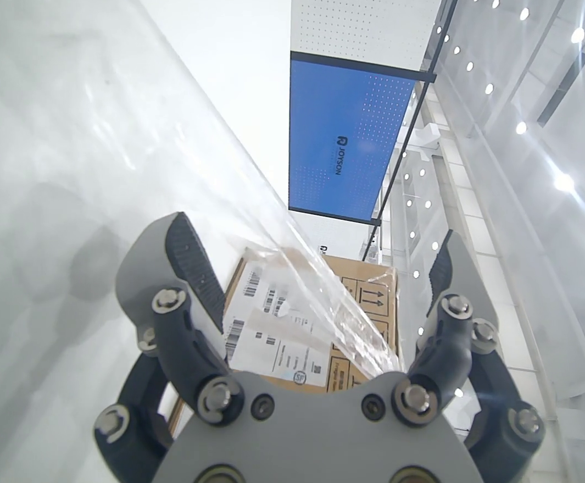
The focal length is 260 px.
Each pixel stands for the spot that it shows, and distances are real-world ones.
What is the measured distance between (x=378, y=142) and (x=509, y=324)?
486.0 centimetres

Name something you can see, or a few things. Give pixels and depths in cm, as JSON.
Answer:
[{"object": "box", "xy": [290, 343], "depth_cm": 23.5}]

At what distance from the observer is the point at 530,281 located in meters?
4.520

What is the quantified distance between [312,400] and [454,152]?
839.9 centimetres

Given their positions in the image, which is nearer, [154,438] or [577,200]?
[154,438]

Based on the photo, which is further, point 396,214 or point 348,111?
point 396,214

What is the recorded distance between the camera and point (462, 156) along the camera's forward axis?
659.1cm

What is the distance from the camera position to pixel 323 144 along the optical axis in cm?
222.2

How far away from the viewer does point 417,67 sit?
1.576m

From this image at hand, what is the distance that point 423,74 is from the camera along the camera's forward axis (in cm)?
160.1

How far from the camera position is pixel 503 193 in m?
5.272

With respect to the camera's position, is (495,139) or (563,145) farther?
(495,139)

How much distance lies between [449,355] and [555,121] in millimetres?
6640

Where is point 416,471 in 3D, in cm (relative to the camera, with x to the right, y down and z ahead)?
(2.4, 4.5, 4.9)

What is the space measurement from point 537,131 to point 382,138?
16.305ft

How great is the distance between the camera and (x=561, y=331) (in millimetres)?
3807

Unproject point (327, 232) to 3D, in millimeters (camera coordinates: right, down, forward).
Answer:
(409, -103, 3043)

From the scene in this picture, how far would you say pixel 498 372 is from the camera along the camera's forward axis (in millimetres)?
69
